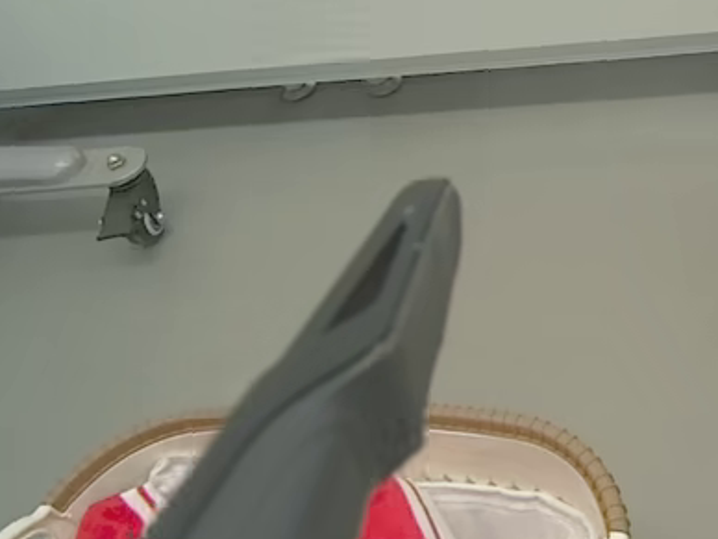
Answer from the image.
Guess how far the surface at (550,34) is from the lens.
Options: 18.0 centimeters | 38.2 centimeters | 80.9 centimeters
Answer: 80.9 centimeters
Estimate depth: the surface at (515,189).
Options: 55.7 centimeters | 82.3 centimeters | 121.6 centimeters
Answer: 82.3 centimeters
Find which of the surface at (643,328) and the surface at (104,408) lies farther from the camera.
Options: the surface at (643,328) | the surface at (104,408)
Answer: the surface at (104,408)
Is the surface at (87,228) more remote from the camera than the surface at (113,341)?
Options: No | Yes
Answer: Yes
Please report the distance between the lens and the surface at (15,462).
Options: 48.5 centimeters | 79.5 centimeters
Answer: 79.5 centimeters
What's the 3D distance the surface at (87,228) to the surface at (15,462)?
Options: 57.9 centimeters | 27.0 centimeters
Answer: 27.0 centimeters
